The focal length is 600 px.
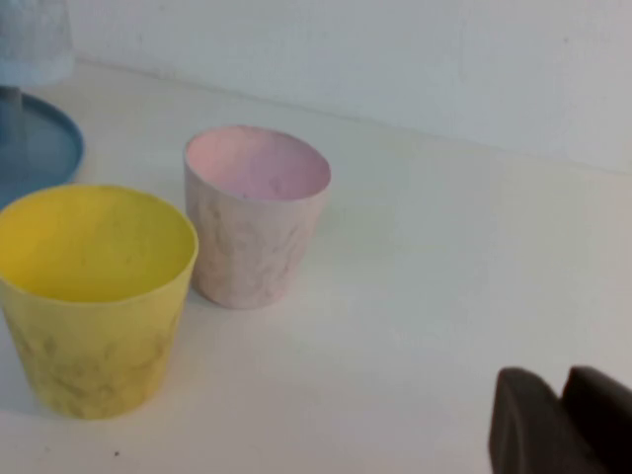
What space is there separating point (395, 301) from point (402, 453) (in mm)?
112

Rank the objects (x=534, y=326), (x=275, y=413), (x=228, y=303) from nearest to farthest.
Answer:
(x=275, y=413)
(x=228, y=303)
(x=534, y=326)

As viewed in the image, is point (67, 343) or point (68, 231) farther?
point (68, 231)

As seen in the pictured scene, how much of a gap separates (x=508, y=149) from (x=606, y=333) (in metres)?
0.263

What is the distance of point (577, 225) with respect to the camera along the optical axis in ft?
1.721

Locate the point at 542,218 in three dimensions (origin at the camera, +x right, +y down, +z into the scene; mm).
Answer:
(197, -27, 520)

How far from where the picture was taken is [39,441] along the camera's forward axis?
0.258 m

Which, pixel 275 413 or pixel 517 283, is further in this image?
pixel 517 283

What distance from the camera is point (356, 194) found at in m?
0.484

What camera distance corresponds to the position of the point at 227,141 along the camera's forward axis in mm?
341

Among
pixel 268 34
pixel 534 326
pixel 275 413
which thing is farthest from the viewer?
pixel 268 34

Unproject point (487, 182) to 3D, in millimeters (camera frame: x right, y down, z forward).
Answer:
(159, -62, 552)

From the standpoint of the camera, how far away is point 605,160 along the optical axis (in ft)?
2.061

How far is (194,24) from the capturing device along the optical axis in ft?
1.811

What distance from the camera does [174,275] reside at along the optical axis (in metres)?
0.273

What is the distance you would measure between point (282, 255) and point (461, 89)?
344 millimetres

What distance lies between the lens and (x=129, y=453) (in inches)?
10.36

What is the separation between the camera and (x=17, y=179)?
1.312 feet

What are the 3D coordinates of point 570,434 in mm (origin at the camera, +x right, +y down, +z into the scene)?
(38, 27, 90)

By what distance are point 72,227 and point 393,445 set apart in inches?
7.27

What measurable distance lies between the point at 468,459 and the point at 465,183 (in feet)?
0.971

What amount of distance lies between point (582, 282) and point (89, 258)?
35.3 centimetres

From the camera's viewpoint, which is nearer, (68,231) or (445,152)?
(68,231)
